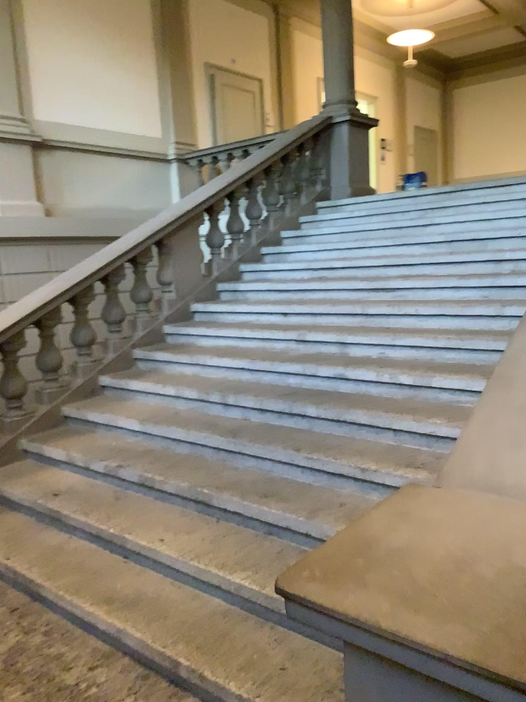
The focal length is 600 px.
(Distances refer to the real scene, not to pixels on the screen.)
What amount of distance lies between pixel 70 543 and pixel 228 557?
0.98 meters

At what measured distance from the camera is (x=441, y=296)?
403 cm

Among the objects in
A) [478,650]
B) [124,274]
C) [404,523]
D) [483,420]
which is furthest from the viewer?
[124,274]

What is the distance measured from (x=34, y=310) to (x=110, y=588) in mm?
2189

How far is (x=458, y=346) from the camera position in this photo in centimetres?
338

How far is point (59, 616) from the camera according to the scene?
2.70 metres

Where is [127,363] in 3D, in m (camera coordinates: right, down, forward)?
(-1.07, 0.10, 4.70)

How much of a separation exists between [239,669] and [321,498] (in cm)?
84

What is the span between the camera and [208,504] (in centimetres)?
298

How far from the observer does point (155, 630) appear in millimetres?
2362

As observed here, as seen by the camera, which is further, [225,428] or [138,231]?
[138,231]

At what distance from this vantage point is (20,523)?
334 centimetres

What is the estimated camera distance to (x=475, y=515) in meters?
1.33

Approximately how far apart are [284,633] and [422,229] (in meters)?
3.63

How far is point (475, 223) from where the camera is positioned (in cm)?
467

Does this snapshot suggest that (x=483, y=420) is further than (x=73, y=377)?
No

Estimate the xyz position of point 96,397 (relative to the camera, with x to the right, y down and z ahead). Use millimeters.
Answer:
(-1204, 335, 4329)

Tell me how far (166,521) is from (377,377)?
1.39 metres

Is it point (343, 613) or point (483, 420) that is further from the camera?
point (483, 420)

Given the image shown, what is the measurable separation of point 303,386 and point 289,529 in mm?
1125

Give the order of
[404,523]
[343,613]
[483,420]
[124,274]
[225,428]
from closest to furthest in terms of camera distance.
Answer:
1. [343,613]
2. [404,523]
3. [483,420]
4. [225,428]
5. [124,274]

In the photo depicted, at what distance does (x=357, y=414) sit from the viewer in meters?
3.19

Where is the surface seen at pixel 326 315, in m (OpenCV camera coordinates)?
(0.46, -0.25, 4.33)
